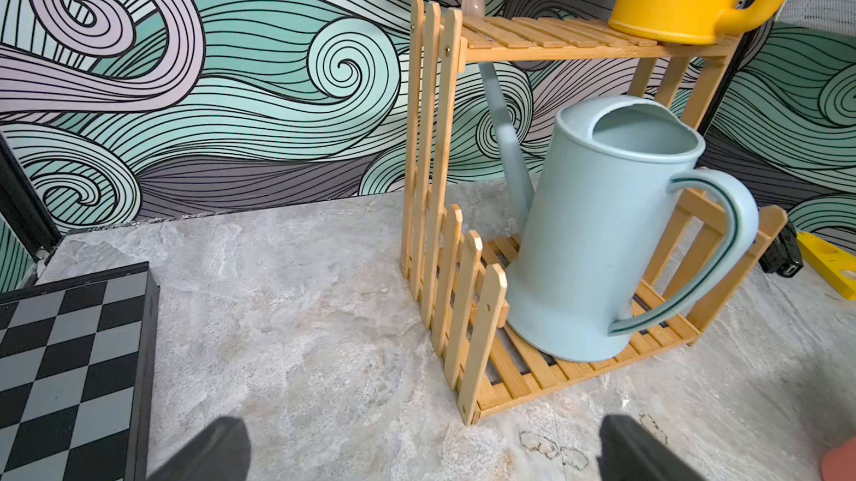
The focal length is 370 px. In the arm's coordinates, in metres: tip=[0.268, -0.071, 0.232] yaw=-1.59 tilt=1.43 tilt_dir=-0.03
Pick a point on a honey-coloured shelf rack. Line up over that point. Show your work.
Honey-coloured shelf rack: at (452, 266)
Going straight down, the gripper lands: below the picture
Error right in the picture ≈ 0.033 m
Error up in the picture ≈ 0.193 m
Picture right, in the arm's axes = (cos(yaw), sin(yaw)) = (cos(-1.59), sin(-1.59)) = (-0.019, -1.000)
Picture up, in the arm's axes = (-sin(yaw), cos(yaw)) = (1.000, -0.019)
Move = error right × picture right + error up × picture up = 0.033 × (-0.019, -1.000) + 0.193 × (1.000, -0.019) = (0.192, -0.037) m
Goal = tip + move = (0.268, -0.071) + (0.192, -0.037) = (0.460, -0.108) m
Length of the move = √(0.192² + (-0.037)²) = 0.196 m
Lined up to begin with (within 0.02 m)? 0.196 ≥ 0.02, so no
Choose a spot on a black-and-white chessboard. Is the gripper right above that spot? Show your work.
Black-and-white chessboard: at (30, 384)
Going straight down, the gripper lands: below the picture
Error right in the picture ≈ -0.303 m
Error up in the picture ≈ 0.123 m
Picture right, in the arm's axes = (cos(yaw), sin(yaw)) = (cos(-1.59), sin(-1.59)) = (-0.019, -1.000)
Picture up, in the arm's axes = (-sin(yaw), cos(yaw)) = (1.000, -0.019)
Move = error right × picture right + error up × picture up = -0.303 × (-0.019, -1.000) + 0.123 × (1.000, -0.019) = (0.129, 0.301) m
Goal = tip + move = (0.268, -0.071) + (0.129, 0.301) = (0.397, 0.230) m
Length of the move = √(0.129² + 0.301²) = 0.327 m
Lined up (within 0.02 m)? 0.327 ≥ 0.02, so no
